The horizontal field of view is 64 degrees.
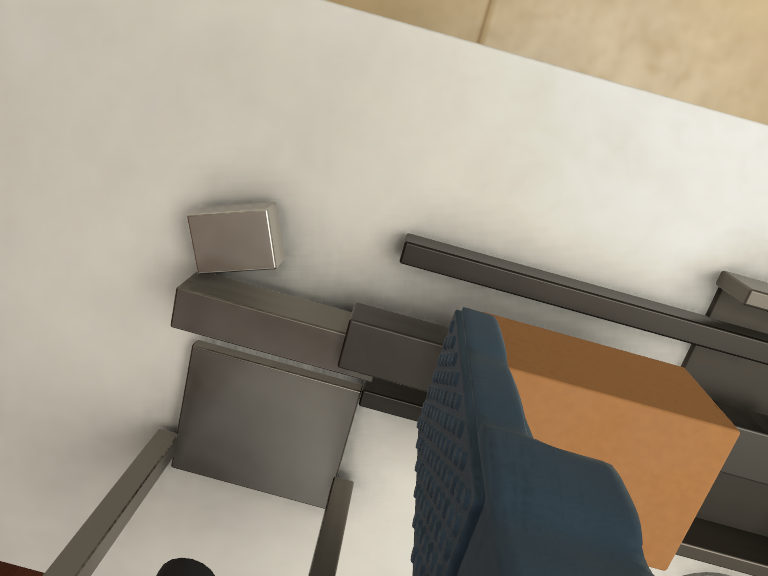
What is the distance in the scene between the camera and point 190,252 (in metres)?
0.473

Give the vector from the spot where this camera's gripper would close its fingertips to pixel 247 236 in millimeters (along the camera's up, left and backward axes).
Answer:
(55, 109, -293)

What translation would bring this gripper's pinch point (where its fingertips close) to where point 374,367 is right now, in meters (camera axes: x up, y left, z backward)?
(-0.037, 0.018, -0.279)

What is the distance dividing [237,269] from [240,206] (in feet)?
0.152

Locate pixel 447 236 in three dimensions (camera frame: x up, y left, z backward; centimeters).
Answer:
(3.8, -4.7, -45.4)

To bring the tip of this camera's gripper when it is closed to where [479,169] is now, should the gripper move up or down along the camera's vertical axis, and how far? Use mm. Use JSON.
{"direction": "up", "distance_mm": 103}

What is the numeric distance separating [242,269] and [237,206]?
0.153 ft

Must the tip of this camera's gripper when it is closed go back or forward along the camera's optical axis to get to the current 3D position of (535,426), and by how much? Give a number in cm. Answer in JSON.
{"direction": "forward", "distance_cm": 19.4}

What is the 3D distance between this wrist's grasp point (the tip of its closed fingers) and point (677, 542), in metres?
0.294

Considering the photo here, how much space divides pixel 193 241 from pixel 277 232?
2.37 inches

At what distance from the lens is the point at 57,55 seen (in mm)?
434

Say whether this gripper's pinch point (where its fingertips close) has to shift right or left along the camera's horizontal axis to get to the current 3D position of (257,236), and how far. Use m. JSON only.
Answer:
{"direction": "left", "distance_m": 0.102}

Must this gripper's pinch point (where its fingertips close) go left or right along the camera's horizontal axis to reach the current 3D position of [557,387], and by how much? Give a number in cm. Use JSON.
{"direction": "right", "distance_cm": 8.2}

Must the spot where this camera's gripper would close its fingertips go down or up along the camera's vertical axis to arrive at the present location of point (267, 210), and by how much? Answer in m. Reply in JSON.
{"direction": "up", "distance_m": 0.073}

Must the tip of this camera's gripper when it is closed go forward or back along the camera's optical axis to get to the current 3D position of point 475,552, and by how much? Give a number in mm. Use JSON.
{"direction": "back", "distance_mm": 70}

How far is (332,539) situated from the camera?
17.52 inches

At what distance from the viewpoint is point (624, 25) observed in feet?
3.612

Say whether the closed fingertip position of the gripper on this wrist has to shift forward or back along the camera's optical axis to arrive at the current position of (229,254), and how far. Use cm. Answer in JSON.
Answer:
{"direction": "forward", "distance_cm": 29.9}

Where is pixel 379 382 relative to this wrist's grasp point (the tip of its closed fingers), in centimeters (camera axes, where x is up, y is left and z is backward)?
(-5.7, 1.5, -34.4)

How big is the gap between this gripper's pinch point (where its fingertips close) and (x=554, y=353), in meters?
0.240
